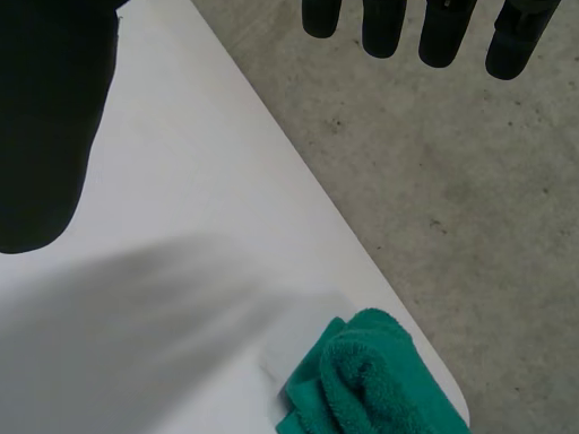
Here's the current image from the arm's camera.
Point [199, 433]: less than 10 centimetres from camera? No.
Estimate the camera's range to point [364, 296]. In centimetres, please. 54.1 centimetres.
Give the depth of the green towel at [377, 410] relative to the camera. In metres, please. 0.265 metres.
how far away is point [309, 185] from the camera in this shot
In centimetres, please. 63.5 centimetres.
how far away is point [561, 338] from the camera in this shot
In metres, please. 0.585 metres.
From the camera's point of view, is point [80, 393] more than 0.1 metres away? Yes.
